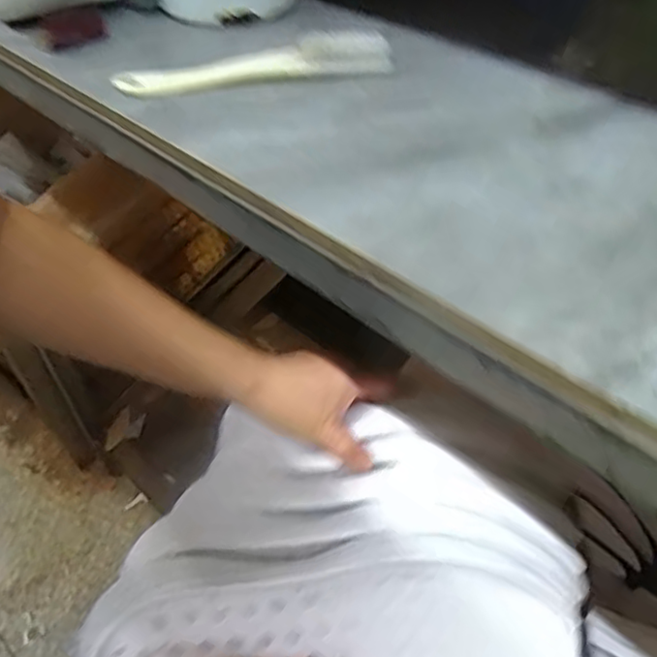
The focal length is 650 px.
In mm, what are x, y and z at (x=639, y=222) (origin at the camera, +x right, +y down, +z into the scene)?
(141, -48, 294)

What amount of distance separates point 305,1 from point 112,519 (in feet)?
3.47

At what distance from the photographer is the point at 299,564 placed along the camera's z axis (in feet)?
1.31

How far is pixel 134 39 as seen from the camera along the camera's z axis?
17.53 inches

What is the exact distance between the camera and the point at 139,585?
0.40 meters

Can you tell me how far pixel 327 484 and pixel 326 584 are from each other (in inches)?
3.04

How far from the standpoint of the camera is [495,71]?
0.39 meters

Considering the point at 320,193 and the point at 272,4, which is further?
the point at 272,4

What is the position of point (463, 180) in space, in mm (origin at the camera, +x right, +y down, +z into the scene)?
(67, -73, 318)

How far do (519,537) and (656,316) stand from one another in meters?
0.21

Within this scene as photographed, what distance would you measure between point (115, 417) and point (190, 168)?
3.277 feet

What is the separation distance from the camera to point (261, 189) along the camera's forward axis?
315mm

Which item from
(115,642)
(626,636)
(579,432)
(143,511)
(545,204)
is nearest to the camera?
(579,432)

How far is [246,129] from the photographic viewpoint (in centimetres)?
35.1

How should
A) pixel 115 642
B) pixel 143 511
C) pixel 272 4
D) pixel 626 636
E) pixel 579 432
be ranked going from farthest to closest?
pixel 143 511, pixel 626 636, pixel 272 4, pixel 115 642, pixel 579 432

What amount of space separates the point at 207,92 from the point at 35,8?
17.5cm

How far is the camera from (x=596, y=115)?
0.35 m

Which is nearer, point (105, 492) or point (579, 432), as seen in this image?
point (579, 432)

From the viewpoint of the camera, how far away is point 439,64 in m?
0.40

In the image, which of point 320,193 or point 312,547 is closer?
point 320,193

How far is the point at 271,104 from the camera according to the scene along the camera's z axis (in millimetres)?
374

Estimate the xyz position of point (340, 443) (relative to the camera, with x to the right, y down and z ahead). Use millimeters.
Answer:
(9, 83, 464)

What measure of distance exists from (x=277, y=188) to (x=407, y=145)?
0.08 metres
